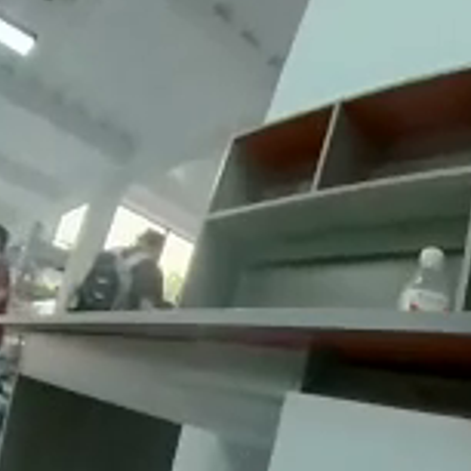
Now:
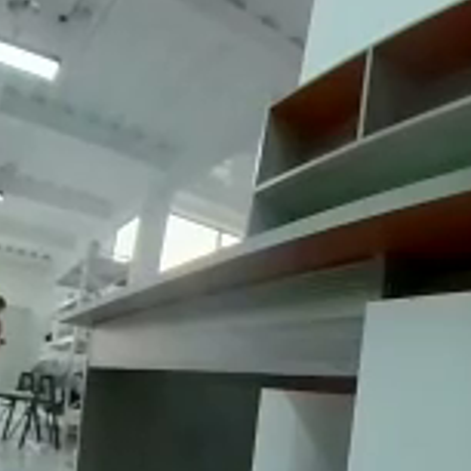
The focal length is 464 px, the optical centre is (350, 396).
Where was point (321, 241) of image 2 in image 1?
[255, 331]
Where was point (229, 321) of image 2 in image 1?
[160, 369]
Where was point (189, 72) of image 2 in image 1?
[163, 71]
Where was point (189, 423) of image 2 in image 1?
[110, 439]
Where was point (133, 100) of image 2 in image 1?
[103, 88]
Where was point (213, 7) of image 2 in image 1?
[199, 14]
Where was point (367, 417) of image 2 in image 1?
out of view
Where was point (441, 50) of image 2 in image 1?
[405, 117]
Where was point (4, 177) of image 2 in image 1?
out of view
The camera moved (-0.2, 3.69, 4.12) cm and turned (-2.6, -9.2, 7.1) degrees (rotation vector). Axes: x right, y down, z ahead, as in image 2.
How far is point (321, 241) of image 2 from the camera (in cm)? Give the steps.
In image 1: (255, 331)
Lens distortion: small
Without the rotation = (255, 331) rotated by (2.6, 9.2, -7.1) degrees = (322, 319)
Parallax in y = 319 - 241 = 78 px
Pixels from centre = 319 - 396 = -77 px
Depth = (focal length * move down - pixels from centre * move ahead) / parallax = (464 * 3.69 - (-77) * 4.12) / 78 = (1712.16 - (-317.24)) / 78 = 2029.4 / 78 = 26.0 cm
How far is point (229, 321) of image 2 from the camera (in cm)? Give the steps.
In image 1: (160, 369)
Lens distortion: too large to triangulate
Depth ≈ 38.2 cm
